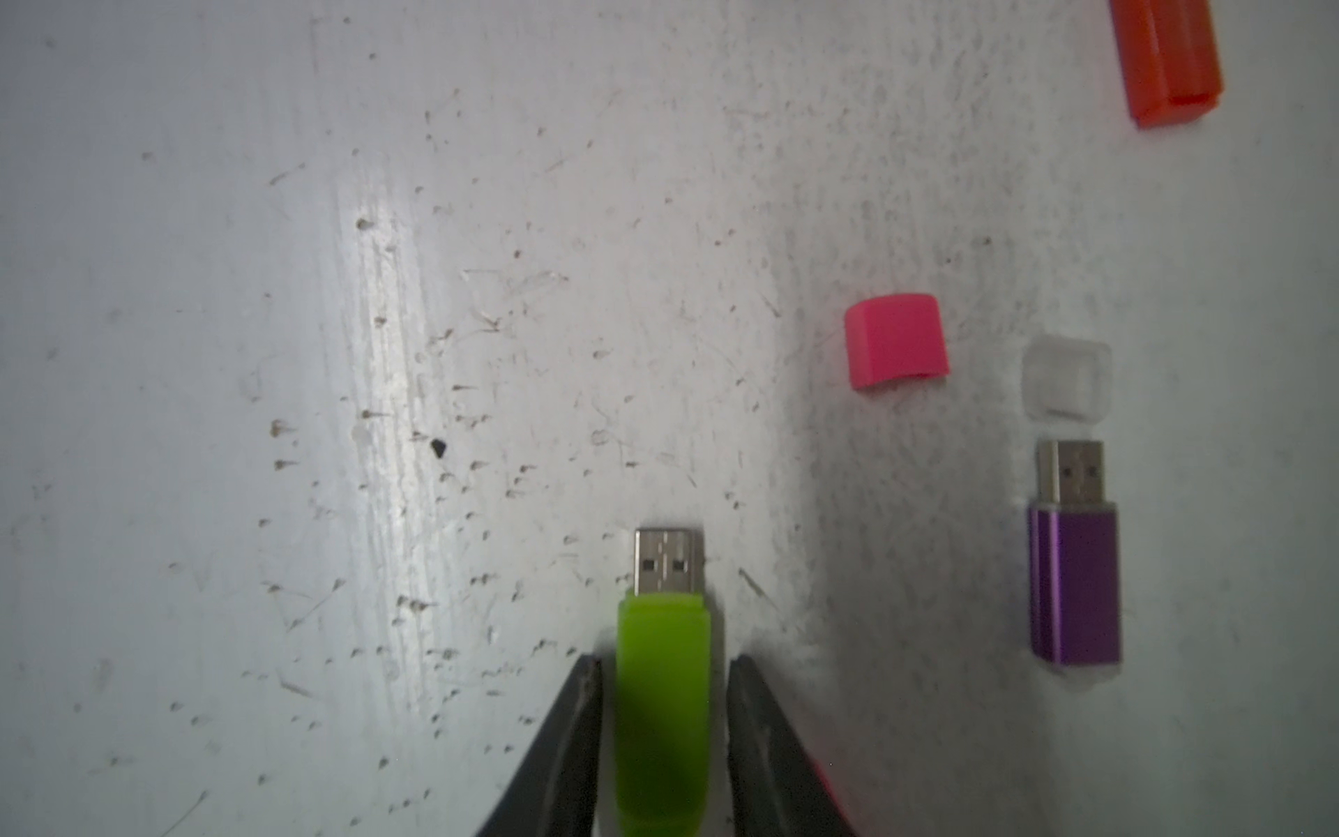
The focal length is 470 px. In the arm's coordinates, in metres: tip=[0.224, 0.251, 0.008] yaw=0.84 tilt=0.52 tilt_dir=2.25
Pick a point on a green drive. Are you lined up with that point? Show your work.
Green drive: pixel (664, 653)
Going straight down, the gripper lands at: (667, 683)
Offset right in the image ≈ -0.001 m
Offset up in the image ≈ 0.007 m
Image right, in the arm's axes = (cos(yaw), sin(yaw)) = (cos(0.84), sin(0.84)) = (0.667, 0.745)
Image up, in the arm's axes = (-sin(yaw), cos(yaw)) = (-0.745, 0.667)
Move = offset right × image right + offset up × image up = -0.001 × (0.667, 0.745) + 0.007 × (-0.745, 0.667) = (-0.006, 0.004) m
Target = tip + move = (0.224, 0.251) + (-0.006, 0.004) = (0.218, 0.255) m
Distance to move = √((-0.006)² + 0.004²) = 0.007 m
Lined up (within 0.02 m)? 0.007 < 0.02, so yes
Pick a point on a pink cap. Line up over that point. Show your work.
Pink cap: pixel (897, 340)
Going straight down, the gripper lands at: (667, 683)
Offset right in the image ≈ 0.047 m
Offset up in the image ≈ 0.065 m
Image right, in the arm's axes = (cos(yaw), sin(yaw)) = (cos(0.84), sin(0.84)) = (0.667, 0.745)
Image up, in the arm's axes = (-sin(yaw), cos(yaw)) = (-0.745, 0.667)
Move = offset right × image right + offset up × image up = 0.047 × (0.667, 0.745) + 0.065 × (-0.745, 0.667) = (-0.017, 0.078) m
Target = tip + move = (0.224, 0.251) + (-0.017, 0.078) = (0.207, 0.329) m
Distance to move = √((-0.017)² + 0.078²) = 0.080 m
Already lined up (within 0.02 m)? 0.080 ≥ 0.02, so no
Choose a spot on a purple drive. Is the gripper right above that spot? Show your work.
Purple drive: pixel (1075, 579)
Going straight down, the gripper lands at: (667, 683)
Offset right in the image ≈ 0.087 m
Offset up in the image ≈ 0.018 m
Image right, in the arm's axes = (cos(yaw), sin(yaw)) = (cos(0.84), sin(0.84)) = (0.667, 0.745)
Image up, in the arm's axes = (-sin(yaw), cos(yaw)) = (-0.745, 0.667)
Move = offset right × image right + offset up × image up = 0.087 × (0.667, 0.745) + 0.018 × (-0.745, 0.667) = (0.045, 0.077) m
Target = tip + move = (0.224, 0.251) + (0.045, 0.077) = (0.269, 0.328) m
Distance to move = √(0.045² + 0.077²) = 0.089 m
Lined up (within 0.02 m)? 0.089 ≥ 0.02, so no
